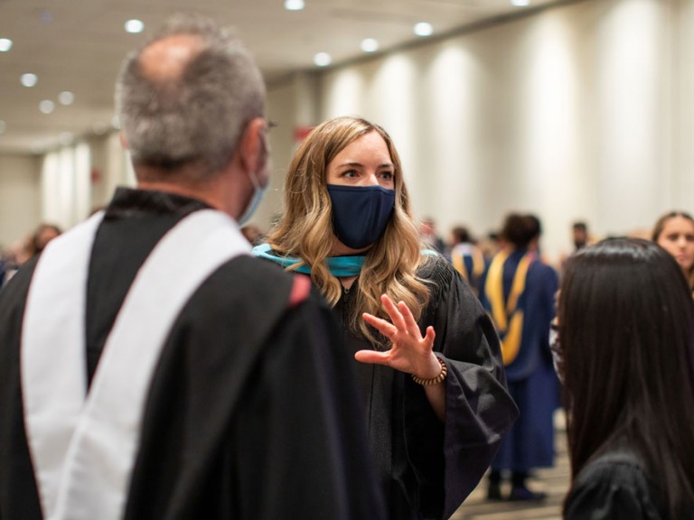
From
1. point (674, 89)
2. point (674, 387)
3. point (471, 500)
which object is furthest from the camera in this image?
point (674, 89)

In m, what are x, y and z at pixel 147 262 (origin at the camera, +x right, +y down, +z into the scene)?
(-0.29, 0.00, 1.41)

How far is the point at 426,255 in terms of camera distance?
2646mm

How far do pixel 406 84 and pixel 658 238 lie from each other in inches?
443

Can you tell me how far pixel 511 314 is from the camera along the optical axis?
7113 millimetres

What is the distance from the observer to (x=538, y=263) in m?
7.06

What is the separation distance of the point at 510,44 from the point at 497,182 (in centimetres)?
198

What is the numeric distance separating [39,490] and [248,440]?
1.19 ft

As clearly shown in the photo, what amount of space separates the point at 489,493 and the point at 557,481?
0.74 m

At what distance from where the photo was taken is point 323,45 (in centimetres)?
1598

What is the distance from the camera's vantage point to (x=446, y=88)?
15.0 meters

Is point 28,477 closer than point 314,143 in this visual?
Yes

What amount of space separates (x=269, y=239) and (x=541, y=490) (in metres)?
4.86

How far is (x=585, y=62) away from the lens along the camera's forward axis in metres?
12.6

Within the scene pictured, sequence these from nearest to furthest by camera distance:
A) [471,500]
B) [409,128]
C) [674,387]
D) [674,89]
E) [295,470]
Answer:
[295,470] < [674,387] < [471,500] < [674,89] < [409,128]

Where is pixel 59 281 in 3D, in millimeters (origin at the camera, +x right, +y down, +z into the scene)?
(-444, 33, 1484)

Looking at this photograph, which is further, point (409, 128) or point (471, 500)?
point (409, 128)

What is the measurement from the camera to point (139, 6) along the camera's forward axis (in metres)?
13.0

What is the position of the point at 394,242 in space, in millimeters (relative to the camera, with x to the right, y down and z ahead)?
(129, -48, 2619)

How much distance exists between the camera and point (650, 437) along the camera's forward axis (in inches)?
61.9

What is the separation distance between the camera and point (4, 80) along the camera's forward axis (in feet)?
63.7

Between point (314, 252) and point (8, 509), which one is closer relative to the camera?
point (8, 509)

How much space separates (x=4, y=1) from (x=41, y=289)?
41.1 feet
